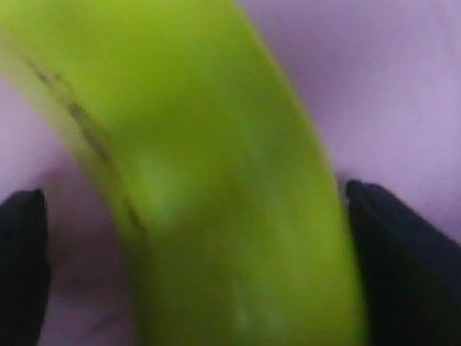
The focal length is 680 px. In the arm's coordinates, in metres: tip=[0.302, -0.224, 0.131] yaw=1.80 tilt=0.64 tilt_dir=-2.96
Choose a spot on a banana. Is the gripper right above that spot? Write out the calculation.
Banana: at (95, 46)
Going straight down, the gripper lands at: (190, 269)
Offset right in the image ≈ -0.016 m
Offset up in the image ≈ 0.031 m
Image right, in the arm's axes = (cos(yaw), sin(yaw)) = (cos(1.80), sin(1.80)) = (-0.227, 0.974)
Image up, in the arm's axes = (-sin(yaw), cos(yaw)) = (-0.974, -0.227)
Move = offset right * image right + offset up * image up = -0.016 * (-0.227, 0.974) + 0.031 * (-0.974, -0.227) = (-0.027, -0.023) m
Goal = tip + move = (0.302, -0.224) + (-0.027, -0.023) = (0.275, -0.247) m
Length of the move = sqrt((-0.027)^2 + (-0.023)^2) = 0.035 m
Lined up (within 0.02 m)? 0.035 >= 0.02, so no
